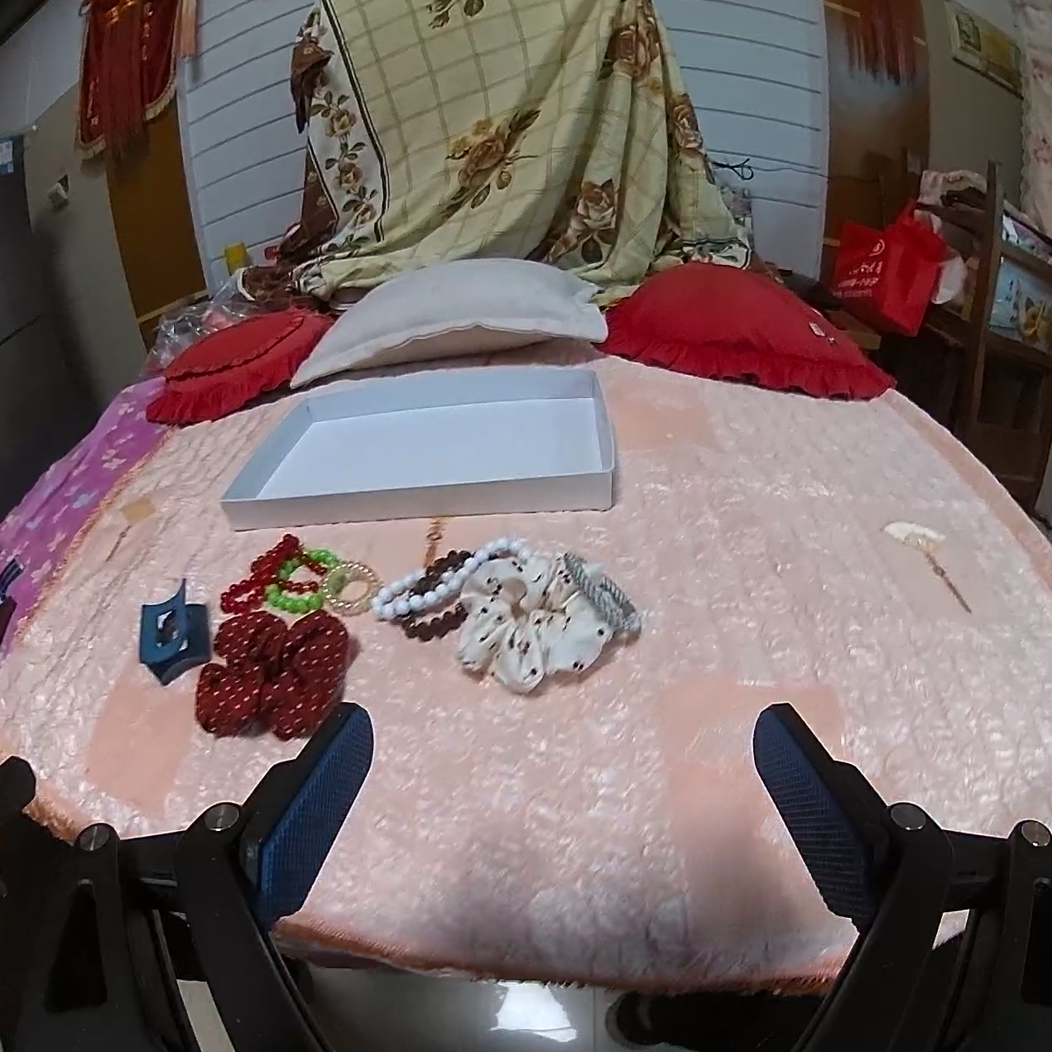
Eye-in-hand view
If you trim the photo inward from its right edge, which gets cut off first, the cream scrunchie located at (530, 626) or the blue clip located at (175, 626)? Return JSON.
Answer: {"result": "the cream scrunchie"}
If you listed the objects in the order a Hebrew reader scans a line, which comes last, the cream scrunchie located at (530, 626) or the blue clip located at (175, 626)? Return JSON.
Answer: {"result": "the blue clip"}
